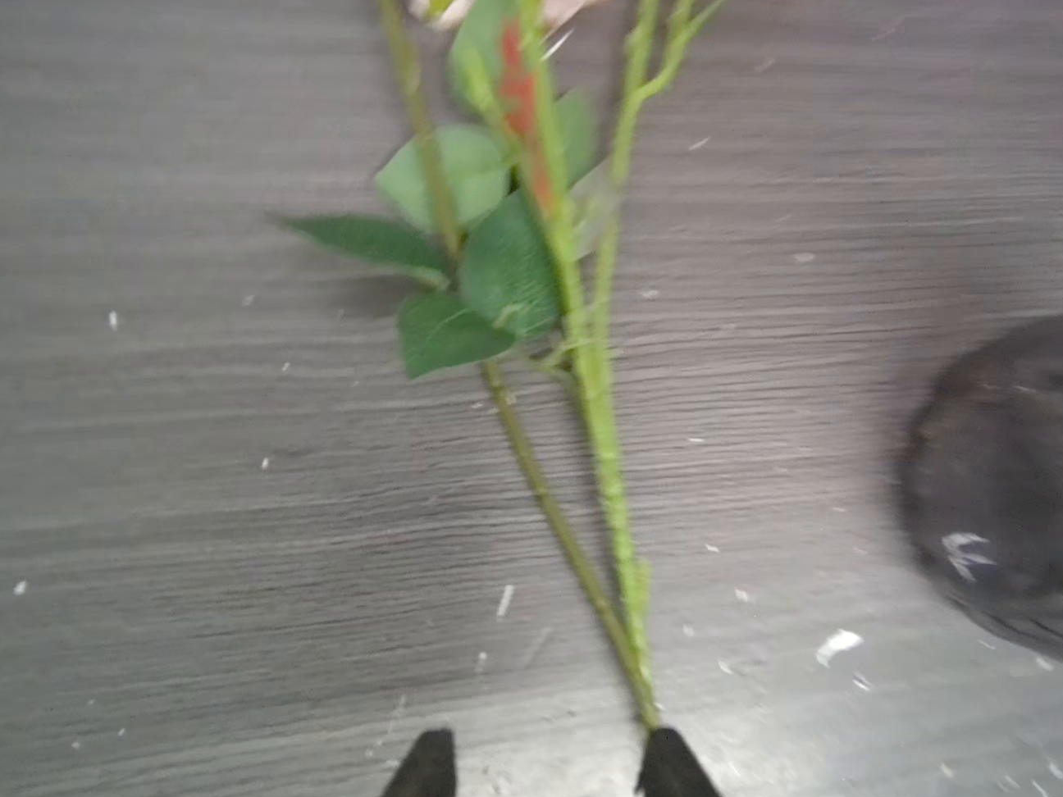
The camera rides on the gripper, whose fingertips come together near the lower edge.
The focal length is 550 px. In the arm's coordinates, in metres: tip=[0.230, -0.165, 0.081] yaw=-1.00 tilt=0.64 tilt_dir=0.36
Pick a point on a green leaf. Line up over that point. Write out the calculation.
Green leaf: pixel (444, 337)
Where the gripper would land: (498, 672)
Error right in the picture ≈ -0.018 m
Error up in the picture ≈ 0.087 m
Picture right, in the arm's axes = (cos(yaw), sin(yaw)) = (cos(-1.00), sin(-1.00)) = (0.540, -0.841)
Picture up, in the arm's axes = (-sin(yaw), cos(yaw)) = (0.841, 0.540)
Move = error right × picture right + error up × picture up = -0.018 × (0.540, -0.841) + 0.087 × (0.841, 0.540) = (0.063, 0.062) m
Goal = tip + move = (0.230, -0.165) + (0.063, 0.062) = (0.293, -0.103) m
Length of the move = √(0.063² + 0.062²) = 0.088 m
Lined up already (within 0.02 m)? 0.088 ≥ 0.02, so no
